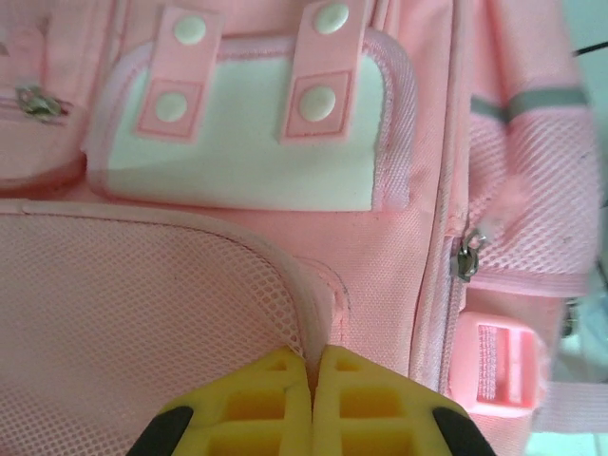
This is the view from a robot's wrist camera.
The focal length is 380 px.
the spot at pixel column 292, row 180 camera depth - 14.7 centimetres
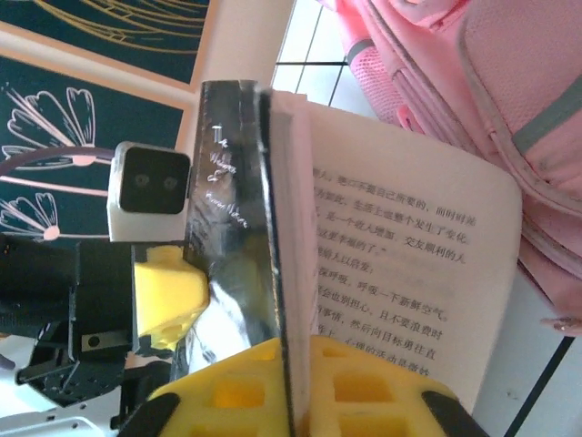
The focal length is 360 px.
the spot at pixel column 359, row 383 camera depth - 6.8 centimetres
